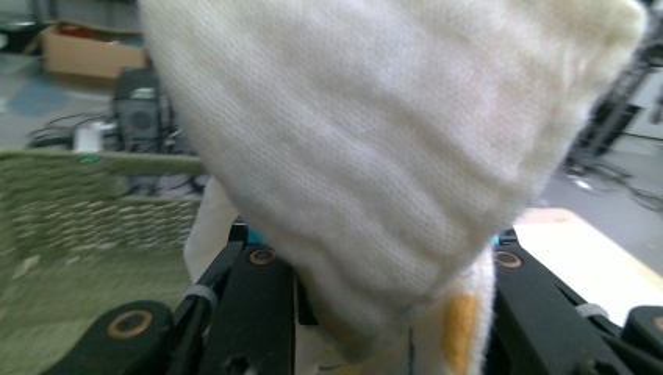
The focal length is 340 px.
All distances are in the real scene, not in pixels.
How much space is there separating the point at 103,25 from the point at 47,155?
2805mm

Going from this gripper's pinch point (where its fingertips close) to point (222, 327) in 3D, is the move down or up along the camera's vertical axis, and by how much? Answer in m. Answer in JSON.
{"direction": "down", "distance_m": 0.016}

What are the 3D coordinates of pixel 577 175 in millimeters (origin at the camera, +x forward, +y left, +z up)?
(2890, -2110, 101)

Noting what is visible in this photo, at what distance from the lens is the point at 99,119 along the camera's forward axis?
1731 mm

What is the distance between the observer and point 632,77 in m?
2.886

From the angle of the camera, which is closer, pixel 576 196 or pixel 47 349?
pixel 47 349

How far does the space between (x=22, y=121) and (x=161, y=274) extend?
1.960 metres

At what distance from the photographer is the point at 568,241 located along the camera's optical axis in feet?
2.011

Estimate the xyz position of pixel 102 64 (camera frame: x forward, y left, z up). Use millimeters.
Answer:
(2046, 1395, 747)

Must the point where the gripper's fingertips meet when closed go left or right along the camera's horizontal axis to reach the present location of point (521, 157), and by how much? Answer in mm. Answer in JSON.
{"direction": "right", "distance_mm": 21}

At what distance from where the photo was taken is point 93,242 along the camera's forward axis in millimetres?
337

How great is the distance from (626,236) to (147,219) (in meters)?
2.770

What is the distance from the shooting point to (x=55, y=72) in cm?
218.2

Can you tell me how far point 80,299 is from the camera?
0.985 feet

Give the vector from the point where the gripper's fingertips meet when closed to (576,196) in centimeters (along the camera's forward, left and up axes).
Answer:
(240.5, -181.8, -5.7)

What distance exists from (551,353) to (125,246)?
0.389 m

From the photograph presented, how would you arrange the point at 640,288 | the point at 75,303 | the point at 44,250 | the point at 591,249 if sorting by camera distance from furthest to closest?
the point at 591,249 > the point at 640,288 > the point at 44,250 > the point at 75,303

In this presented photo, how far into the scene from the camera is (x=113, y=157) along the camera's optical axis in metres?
0.298

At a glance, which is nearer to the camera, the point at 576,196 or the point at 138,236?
the point at 138,236

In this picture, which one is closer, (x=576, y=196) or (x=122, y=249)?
(x=122, y=249)

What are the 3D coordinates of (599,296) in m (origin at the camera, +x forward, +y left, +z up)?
(0.497, -0.396, -0.161)

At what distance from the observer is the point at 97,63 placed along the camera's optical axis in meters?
2.036

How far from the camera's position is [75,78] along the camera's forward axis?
2.105m

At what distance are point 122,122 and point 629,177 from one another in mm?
3984

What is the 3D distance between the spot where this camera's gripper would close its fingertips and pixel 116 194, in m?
0.296

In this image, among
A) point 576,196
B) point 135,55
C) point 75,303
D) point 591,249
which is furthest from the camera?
point 576,196

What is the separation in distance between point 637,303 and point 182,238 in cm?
64.4
